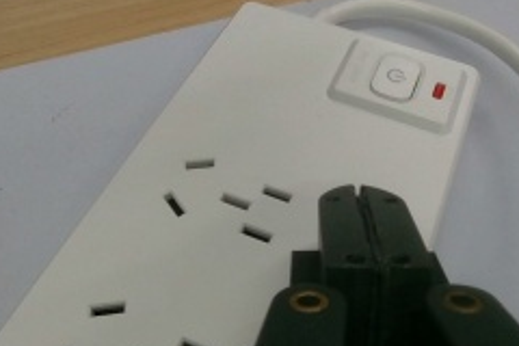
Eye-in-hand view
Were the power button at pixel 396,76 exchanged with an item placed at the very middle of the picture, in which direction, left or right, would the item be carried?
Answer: right
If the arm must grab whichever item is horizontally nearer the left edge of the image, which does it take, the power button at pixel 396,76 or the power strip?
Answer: the power strip
